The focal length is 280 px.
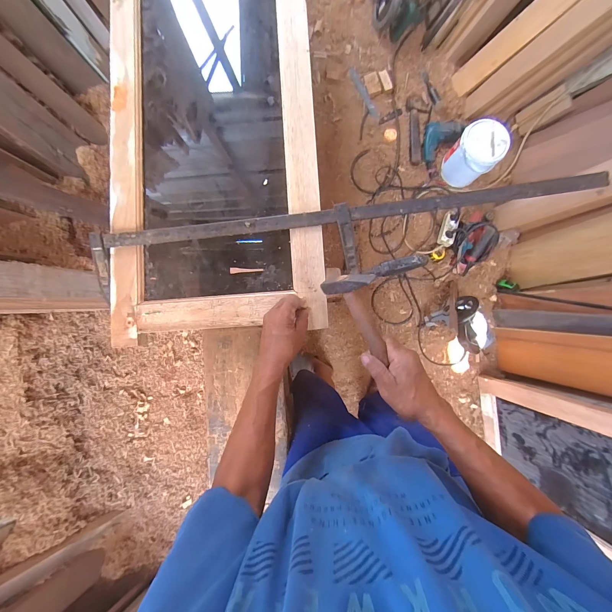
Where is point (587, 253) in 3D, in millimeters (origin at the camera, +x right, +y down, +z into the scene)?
(991, -184, 981)

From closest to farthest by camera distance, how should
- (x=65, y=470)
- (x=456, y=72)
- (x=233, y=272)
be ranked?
(x=233, y=272), (x=65, y=470), (x=456, y=72)

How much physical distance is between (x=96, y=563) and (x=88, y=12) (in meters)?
1.867

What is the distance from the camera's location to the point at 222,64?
7.138 ft

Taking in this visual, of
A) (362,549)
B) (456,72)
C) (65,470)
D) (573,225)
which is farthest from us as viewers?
(456,72)

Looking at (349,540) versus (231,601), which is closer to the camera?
(231,601)

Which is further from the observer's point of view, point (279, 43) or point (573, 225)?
point (573, 225)

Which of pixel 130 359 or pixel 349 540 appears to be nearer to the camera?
pixel 349 540

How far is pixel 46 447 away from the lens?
0.790m

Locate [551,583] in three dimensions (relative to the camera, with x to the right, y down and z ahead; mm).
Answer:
(193, 218, 219)

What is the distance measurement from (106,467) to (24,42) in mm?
1339

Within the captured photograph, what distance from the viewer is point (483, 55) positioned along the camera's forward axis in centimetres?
112.8

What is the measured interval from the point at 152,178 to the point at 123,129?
0.430 ft

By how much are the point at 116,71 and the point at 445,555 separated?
1058 millimetres

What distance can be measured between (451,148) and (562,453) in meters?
1.192

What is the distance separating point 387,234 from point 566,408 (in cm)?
88.2

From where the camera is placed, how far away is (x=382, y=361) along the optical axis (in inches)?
16.64

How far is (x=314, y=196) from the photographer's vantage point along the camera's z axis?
605 mm

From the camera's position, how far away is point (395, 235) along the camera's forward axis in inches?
49.65

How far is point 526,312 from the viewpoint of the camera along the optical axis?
3.546ft

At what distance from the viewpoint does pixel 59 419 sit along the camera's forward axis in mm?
809

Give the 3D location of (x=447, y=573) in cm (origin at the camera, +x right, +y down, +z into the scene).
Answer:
(11.8, 22.3, 23.2)

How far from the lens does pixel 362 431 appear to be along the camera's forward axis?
610 mm
